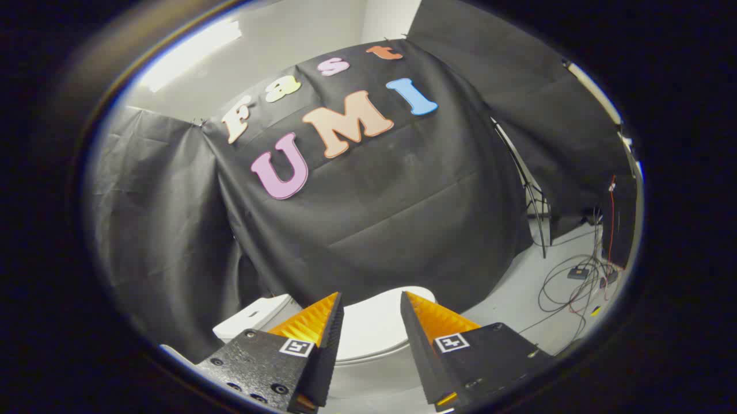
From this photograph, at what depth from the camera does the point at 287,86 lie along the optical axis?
814 mm

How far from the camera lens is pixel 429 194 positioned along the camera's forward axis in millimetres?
807

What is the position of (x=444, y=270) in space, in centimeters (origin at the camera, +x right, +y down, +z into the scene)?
(34.5, 33.3, 81.4)

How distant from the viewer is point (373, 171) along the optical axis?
0.824 m

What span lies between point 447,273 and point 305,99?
4.343 feet

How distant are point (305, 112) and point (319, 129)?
0.544ft

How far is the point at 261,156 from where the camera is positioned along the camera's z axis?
0.834 m

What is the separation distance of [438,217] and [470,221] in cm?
17.6

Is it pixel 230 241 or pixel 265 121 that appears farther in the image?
pixel 265 121

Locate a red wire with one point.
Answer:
(612, 219)

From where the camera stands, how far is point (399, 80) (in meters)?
0.818

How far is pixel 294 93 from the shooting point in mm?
818

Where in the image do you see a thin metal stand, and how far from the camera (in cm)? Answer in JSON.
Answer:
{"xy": [528, 188], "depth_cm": 95.5}

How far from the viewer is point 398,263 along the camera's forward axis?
82.0cm

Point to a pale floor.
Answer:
(518, 299)

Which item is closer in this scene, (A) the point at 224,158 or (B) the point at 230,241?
(B) the point at 230,241

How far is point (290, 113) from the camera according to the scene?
2.668 ft

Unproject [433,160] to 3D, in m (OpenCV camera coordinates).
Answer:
(0.279, -0.274, 0.811)

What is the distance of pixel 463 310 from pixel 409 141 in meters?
1.078
